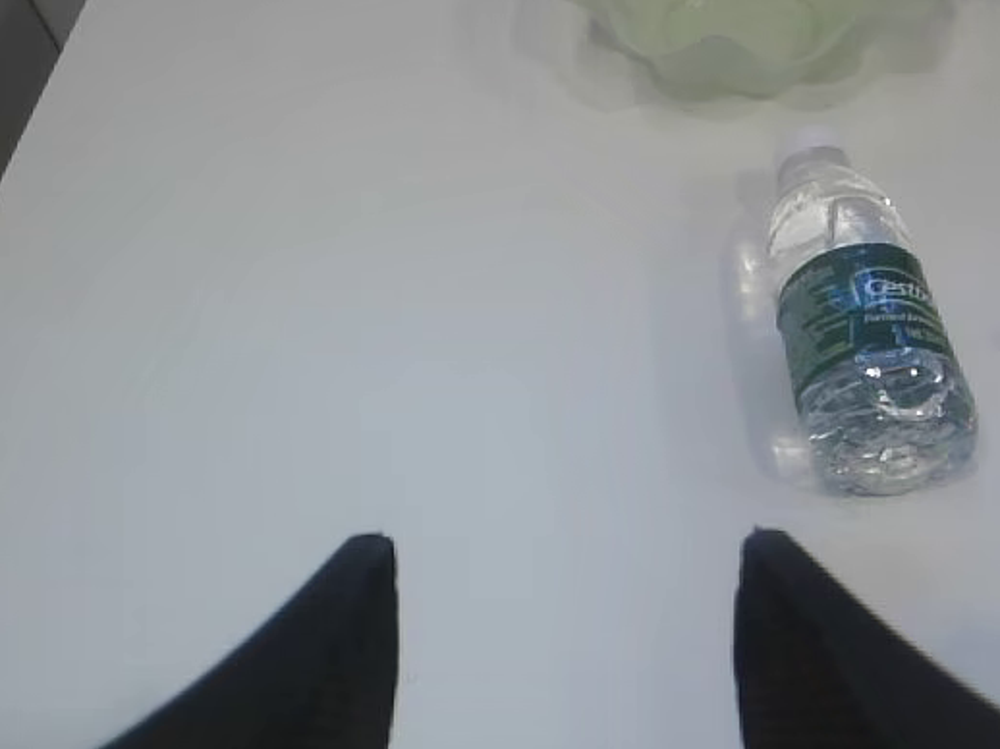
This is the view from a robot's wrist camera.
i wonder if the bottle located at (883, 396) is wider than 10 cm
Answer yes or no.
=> No.
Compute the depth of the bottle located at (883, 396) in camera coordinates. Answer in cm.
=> Somewhere near 33.8 cm.
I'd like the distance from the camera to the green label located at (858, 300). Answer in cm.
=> The camera is 36.1 cm from the green label located at (858, 300).
